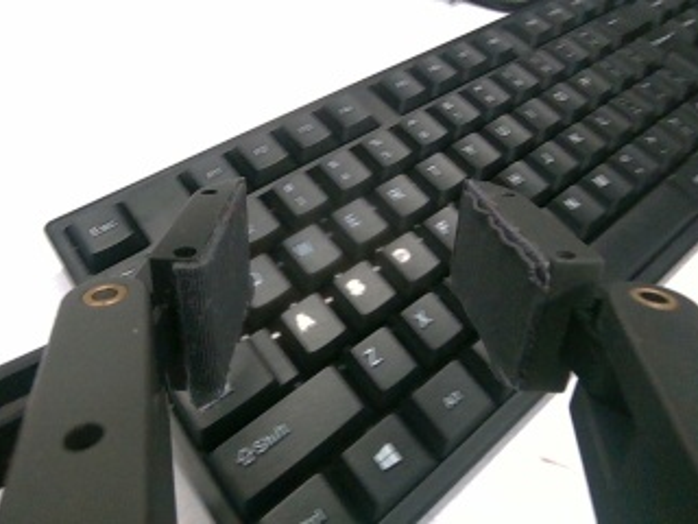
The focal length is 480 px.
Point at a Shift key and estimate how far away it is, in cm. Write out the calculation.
Pixel: (265, 461)
Edges: (227, 489), (355, 394)
Size in the image = sqrt((355 - 227)^2 + (489 - 394)^2) = 159 px
Physical size: about 3.8 cm
Depth = focal length * physical size / size in the image = 480 * 3.8 / 159 = 11.5 cm
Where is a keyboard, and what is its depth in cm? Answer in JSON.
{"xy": [581, 103], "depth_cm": 19.3}
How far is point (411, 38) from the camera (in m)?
0.244
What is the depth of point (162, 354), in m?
0.077
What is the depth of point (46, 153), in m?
0.175
